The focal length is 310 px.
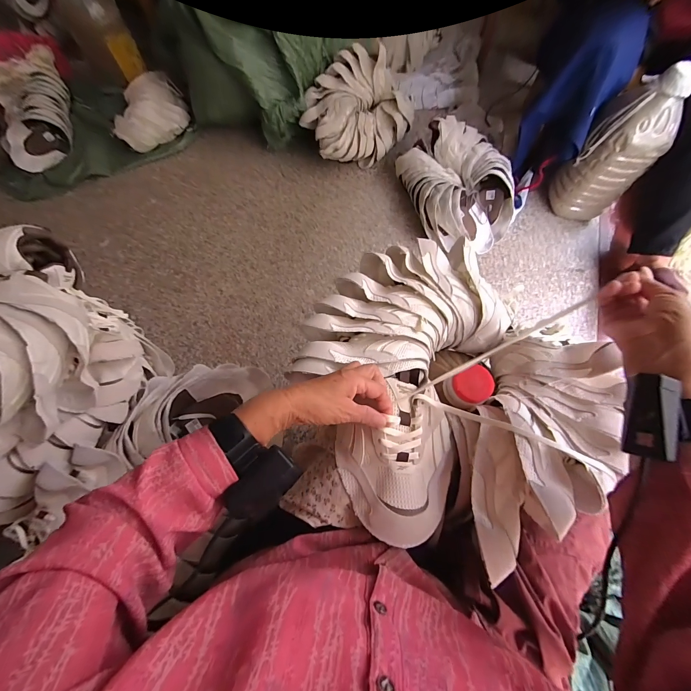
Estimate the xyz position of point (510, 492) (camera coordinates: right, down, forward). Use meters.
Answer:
(0.204, 0.182, 0.383)

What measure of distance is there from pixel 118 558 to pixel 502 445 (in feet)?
1.332

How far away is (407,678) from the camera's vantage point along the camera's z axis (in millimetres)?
205

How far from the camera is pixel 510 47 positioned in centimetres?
148.4

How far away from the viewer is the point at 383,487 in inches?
14.52

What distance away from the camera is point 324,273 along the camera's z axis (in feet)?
3.314

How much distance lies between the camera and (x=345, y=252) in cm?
104.2

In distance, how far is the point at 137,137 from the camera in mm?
1125

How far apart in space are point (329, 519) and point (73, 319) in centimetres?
49.3

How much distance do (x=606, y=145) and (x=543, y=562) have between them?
3.630ft

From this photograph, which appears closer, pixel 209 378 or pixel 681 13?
pixel 209 378

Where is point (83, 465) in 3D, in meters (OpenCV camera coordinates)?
(-0.442, 0.202, 0.521)

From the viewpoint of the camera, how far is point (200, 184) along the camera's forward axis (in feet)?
3.772

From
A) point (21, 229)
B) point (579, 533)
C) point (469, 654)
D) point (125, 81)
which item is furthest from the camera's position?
point (125, 81)

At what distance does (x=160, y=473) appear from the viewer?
0.889ft

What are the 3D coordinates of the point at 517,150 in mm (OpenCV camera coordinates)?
(564, -639, 1013)

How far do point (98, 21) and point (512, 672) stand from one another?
6.226 ft

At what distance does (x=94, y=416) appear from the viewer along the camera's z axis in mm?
538

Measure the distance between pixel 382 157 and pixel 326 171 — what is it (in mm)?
217

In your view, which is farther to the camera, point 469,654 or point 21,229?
point 21,229

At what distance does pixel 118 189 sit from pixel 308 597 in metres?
1.409

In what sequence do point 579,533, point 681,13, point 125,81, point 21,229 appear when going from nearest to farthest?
1. point 579,533
2. point 21,229
3. point 681,13
4. point 125,81
